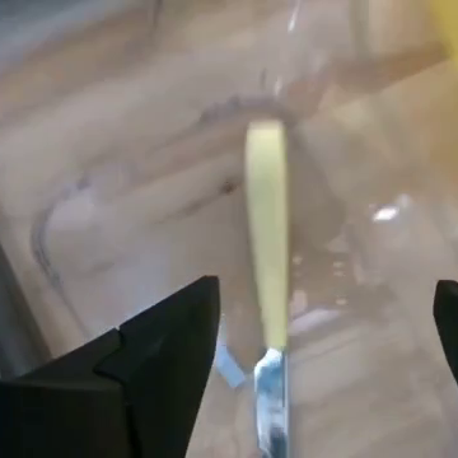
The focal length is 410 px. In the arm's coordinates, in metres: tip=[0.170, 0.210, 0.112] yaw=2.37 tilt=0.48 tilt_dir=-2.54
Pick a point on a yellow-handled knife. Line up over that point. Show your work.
Yellow-handled knife: at (266, 305)
Where the gripper would land: (290, 294)
Gap right in the image ≈ -0.013 m
Gap up in the image ≈ -0.005 m
Image right, in the arm's axes = (cos(yaw), sin(yaw)) = (cos(2.37), sin(2.37)) = (-0.717, 0.697)
Image up, in the arm's axes = (-sin(yaw), cos(yaw)) = (-0.697, -0.717)
Move = gap right · image right + gap up · image up = -0.013 · (-0.717, 0.697) + (-0.005) · (-0.697, -0.717) = (0.013, -0.005) m
Goal = tip + move = (0.170, 0.210) + (0.013, -0.005) = (0.183, 0.205) m
Distance to move = √(0.013² + (-0.005)²) = 0.014 m
Lined up before the move (within 0.02 m)? 0.014 < 0.02, so yes
